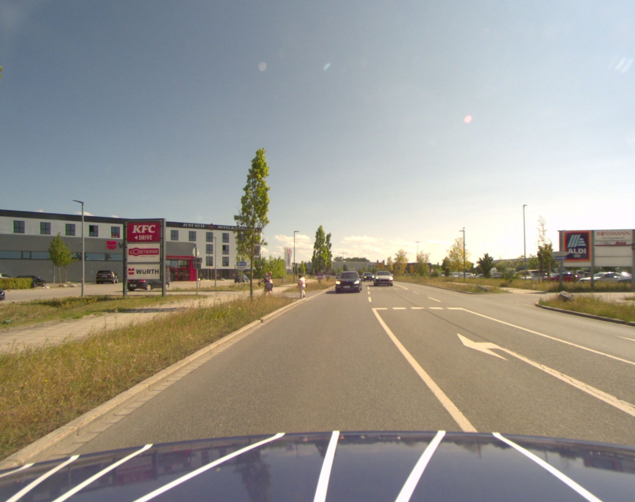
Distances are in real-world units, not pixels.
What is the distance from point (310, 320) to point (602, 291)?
22.4 m

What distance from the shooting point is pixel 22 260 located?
4581 centimetres

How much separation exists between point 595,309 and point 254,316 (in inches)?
503

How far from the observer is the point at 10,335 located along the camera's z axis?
27.2 ft

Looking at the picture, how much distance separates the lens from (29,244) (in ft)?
152

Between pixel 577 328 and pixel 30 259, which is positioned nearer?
pixel 577 328

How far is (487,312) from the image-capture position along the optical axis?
12248 millimetres

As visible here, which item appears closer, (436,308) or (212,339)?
(212,339)

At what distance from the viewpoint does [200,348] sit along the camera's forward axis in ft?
21.2

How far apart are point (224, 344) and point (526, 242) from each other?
148 feet

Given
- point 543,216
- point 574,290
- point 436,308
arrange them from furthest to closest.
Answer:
point 543,216 > point 574,290 > point 436,308

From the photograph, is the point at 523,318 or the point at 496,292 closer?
the point at 523,318

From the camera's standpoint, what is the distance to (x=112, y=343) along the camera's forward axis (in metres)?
7.18

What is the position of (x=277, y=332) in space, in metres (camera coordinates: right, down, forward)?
(-1.11, 2.32, 8.80)

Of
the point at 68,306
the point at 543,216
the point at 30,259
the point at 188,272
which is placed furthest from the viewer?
the point at 188,272

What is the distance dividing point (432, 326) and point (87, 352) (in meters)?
8.26

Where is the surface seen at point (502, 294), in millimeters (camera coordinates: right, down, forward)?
(13129, 3078, 21105)

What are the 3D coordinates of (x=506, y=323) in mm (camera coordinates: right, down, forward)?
(6093, 2305, 9478)

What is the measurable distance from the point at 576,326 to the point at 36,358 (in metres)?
13.3

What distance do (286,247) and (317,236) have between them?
26470 millimetres

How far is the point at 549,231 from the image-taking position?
26563 mm

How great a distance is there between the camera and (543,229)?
2718cm

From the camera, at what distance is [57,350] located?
6.25 metres
